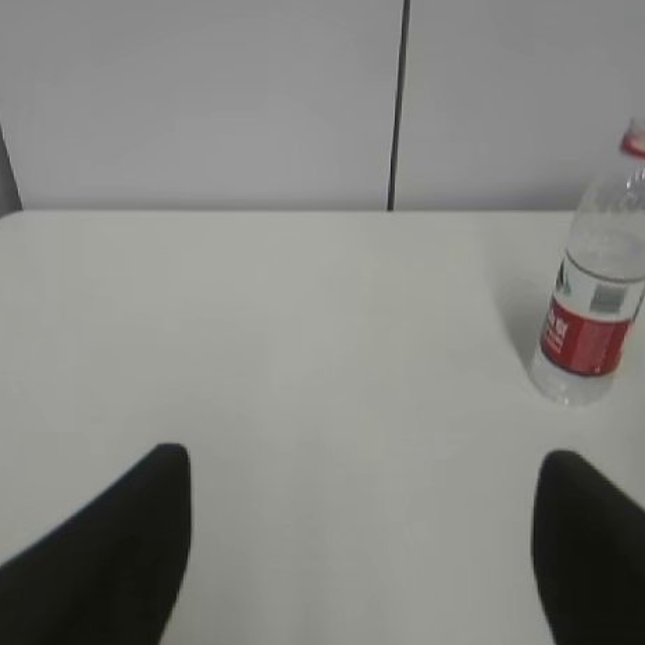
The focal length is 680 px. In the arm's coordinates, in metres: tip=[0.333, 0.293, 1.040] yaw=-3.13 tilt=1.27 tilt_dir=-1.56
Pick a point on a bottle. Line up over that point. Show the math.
Bottle: pixel (617, 230)
Going straight down, the gripper lands: below the image
Offset right in the image ≈ 0.168 m
Offset up in the image ≈ 0.313 m
Image right, in the arm's axes = (cos(yaw), sin(yaw)) = (cos(-3.13), sin(-3.13)) = (-1.000, -0.012)
Image up, in the arm's axes = (-sin(yaw), cos(yaw)) = (0.012, -1.000)
Move = offset right × image right + offset up × image up = 0.168 × (-1.000, -0.012) + 0.313 × (0.012, -1.000) = (-0.164, -0.315) m
Goal = tip + move = (0.333, 0.293) + (-0.164, -0.315) = (0.169, -0.022) m
Length of the move = √((-0.164)² + (-0.315)²) = 0.355 m
Lined up before moving (within 0.02 m)? 0.355 ≥ 0.02, so no
